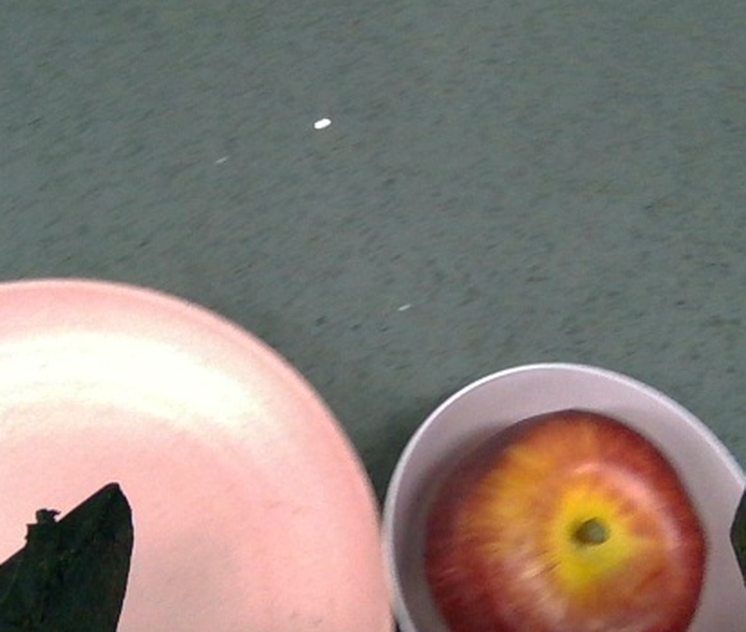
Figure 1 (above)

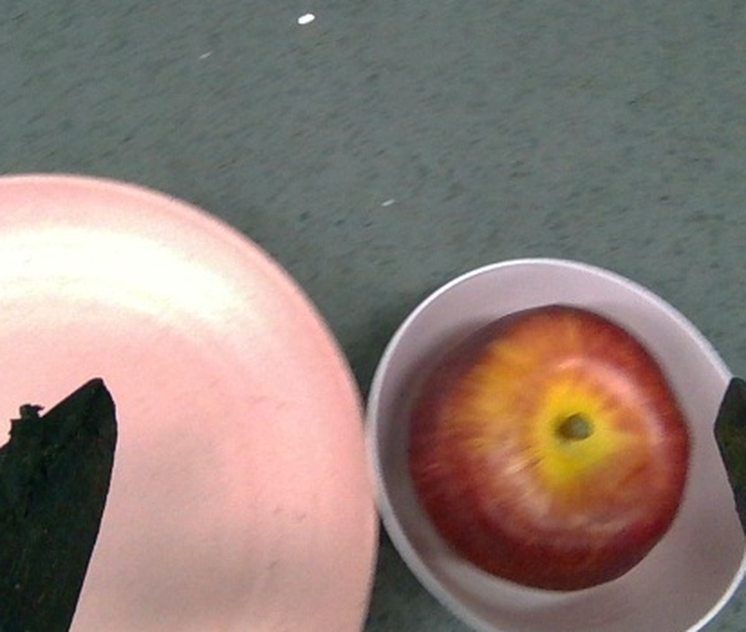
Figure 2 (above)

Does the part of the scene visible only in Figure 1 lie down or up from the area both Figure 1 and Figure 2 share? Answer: up
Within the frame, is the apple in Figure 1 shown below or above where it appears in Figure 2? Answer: below
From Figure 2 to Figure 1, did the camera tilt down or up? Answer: up
